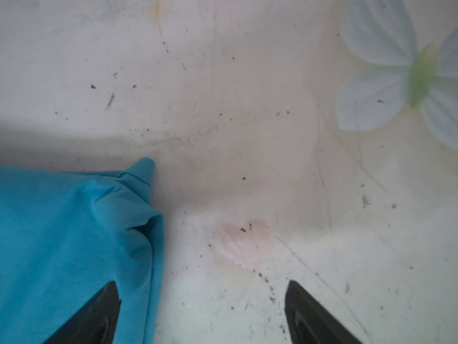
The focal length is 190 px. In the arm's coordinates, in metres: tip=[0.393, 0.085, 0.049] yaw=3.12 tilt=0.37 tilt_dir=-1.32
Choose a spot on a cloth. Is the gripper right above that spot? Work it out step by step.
Cloth: pixel (36, 235)
Where the gripper would land: (205, 254)
Gap right in the picture ≈ -0.089 m
Gap up in the picture ≈ 0.021 m
Picture right, in the arm's axes = (cos(yaw), sin(yaw)) = (cos(3.12), sin(3.12)) = (-1.000, 0.022)
Picture up, in the arm's axes = (-sin(yaw), cos(yaw)) = (-0.022, -1.000)
Move = gap right × picture right + gap up × picture up = -0.089 × (-1.000, 0.022) + 0.021 × (-0.022, -1.000) = (0.089, -0.023) m
Goal = tip + move = (0.393, 0.085) + (0.089, -0.023) = (0.482, 0.062) m
Distance to move = √(0.089² + (-0.023)²) = 0.092 m
Lined up (within 0.02 m)? 0.092 ≥ 0.02, so no
